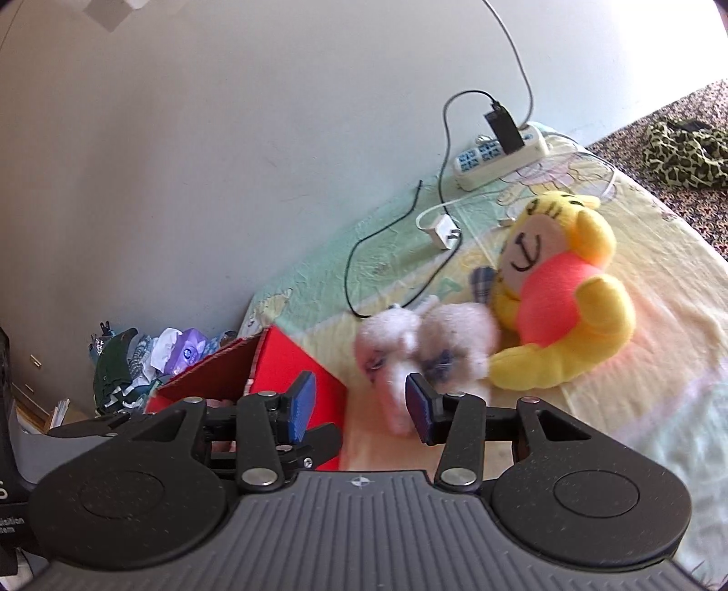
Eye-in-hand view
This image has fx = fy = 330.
The camera depth at the point at (302, 252) is 78.6 centimeters.
Of the point at (118, 329) and the point at (509, 125), the one farther from the camera is the point at (118, 329).
The range from the camera to the point at (463, 438) is 7.1 centimeters.
The z-distance from the camera to the point at (528, 267) is 26.3 centimeters.
The point at (241, 271) is at a depth of 81.9 centimeters.
Looking through the camera, the point at (631, 251) is about 26.4 centimeters away.
